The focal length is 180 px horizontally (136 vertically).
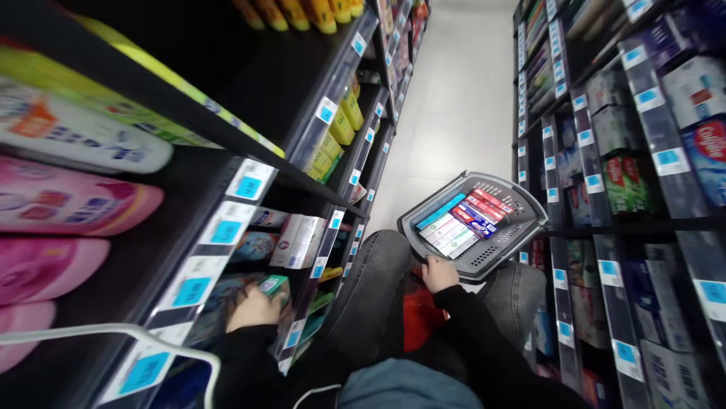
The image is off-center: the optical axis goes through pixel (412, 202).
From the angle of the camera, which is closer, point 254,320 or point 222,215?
point 222,215

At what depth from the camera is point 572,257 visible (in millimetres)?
632

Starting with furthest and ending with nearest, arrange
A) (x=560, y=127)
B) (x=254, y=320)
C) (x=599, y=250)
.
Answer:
(x=560, y=127) > (x=599, y=250) > (x=254, y=320)

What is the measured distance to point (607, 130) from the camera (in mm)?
577

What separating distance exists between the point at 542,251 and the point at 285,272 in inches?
39.37

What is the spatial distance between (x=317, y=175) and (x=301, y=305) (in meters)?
0.520

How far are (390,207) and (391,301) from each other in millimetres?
755

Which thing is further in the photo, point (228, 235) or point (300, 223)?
point (300, 223)

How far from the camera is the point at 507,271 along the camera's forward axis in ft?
1.638

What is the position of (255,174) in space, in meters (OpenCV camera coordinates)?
(-0.250, -0.060, 0.291)

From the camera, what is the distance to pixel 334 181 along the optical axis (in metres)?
0.672

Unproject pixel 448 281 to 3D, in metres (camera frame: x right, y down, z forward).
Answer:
(0.078, 0.218, 0.384)

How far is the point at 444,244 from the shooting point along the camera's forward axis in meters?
0.811

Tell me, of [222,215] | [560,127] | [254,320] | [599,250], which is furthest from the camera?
[560,127]

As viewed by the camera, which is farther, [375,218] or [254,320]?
[375,218]

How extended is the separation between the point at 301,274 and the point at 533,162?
1230mm

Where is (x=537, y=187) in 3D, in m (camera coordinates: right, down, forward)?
(0.683, -0.113, 0.993)

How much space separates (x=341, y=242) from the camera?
34.94 inches

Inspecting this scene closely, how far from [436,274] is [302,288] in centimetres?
41.6

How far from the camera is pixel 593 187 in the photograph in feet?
1.911

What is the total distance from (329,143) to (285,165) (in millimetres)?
290

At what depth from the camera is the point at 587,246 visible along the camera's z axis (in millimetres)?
609

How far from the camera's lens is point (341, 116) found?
608 mm
